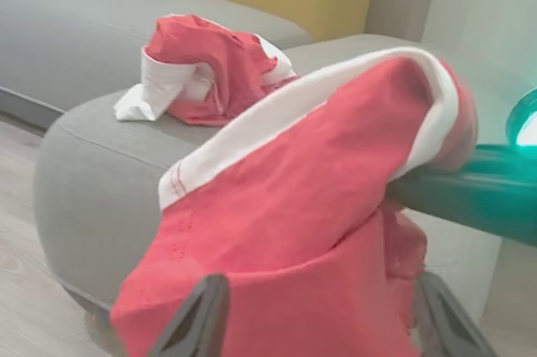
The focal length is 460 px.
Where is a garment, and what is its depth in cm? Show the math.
Position in the image: (216, 67)
Edge pixels: (203, 125), (209, 20)
Apparent size = sqrt((209 - 203)^2 + (125 - 20)^2) = 105 px
True size ≈ 11.6 cm
Depth = focal length * true size / apparent size = 460 * 11.6 / 105 = 50.8 cm
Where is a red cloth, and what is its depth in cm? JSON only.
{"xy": [280, 220], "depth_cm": 17.0}
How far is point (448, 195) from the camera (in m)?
0.185
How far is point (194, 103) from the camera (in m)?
0.538
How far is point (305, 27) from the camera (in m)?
1.431
